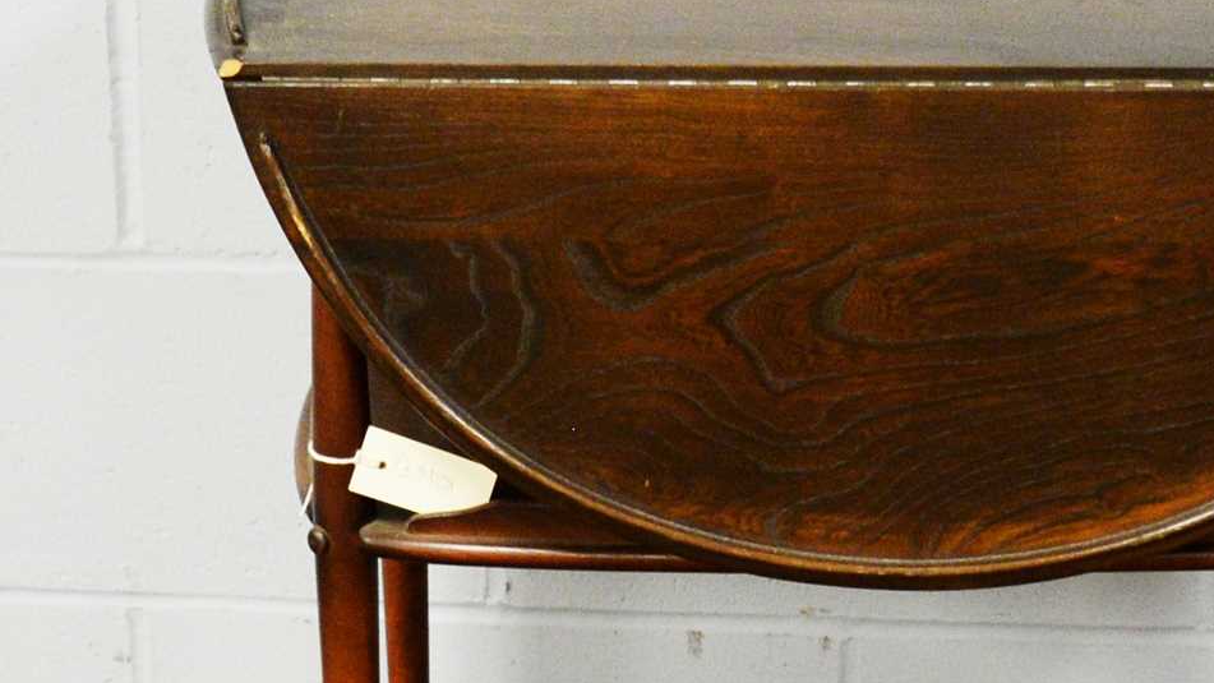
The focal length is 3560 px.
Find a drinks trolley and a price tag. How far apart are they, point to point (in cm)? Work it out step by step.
Drinks trolley: at (919, 404), depth ≈ 182.4 cm
Price tag: at (418, 475), depth ≈ 188.4 cm
Offset in the image plane ≈ 26.8 cm
Depth offset = 188.4 − 182.4 = 6.0 cm
Straight-line distance = √(offset in the image plane² + depth offset²) = √(26.8² + 6.0²) = 27.5 cm
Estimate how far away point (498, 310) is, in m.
1.810
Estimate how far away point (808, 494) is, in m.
1.842
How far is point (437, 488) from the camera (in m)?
1.887
